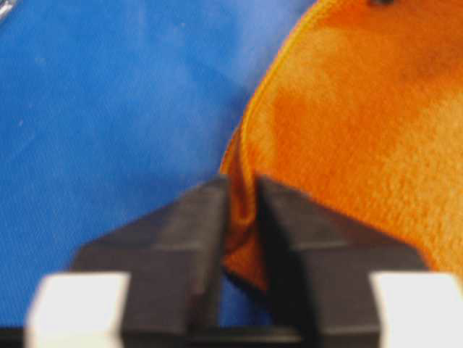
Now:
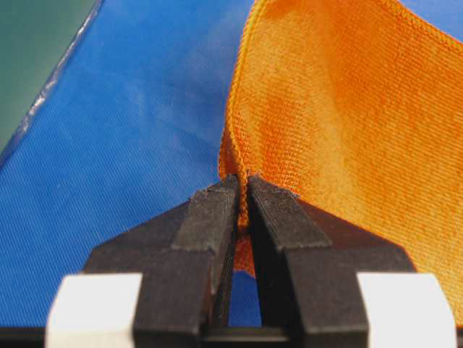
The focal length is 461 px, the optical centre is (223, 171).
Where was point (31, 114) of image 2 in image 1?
out of view
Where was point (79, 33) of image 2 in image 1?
out of view
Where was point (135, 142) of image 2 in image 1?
[130, 72]
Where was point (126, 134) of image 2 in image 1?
[119, 61]
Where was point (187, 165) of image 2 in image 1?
[200, 107]
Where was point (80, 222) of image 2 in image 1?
[47, 175]
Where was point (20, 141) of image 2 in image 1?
out of view
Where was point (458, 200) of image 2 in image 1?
out of view
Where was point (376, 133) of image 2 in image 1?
out of view
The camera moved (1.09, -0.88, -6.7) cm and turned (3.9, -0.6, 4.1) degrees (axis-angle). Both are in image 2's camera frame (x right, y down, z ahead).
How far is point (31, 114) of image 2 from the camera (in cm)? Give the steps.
Same point in image 1: out of view, so can't triangulate
Depth ≈ 27.2 cm
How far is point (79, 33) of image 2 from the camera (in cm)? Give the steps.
Same point in image 1: out of view, so can't triangulate
Depth ≈ 29.7 cm
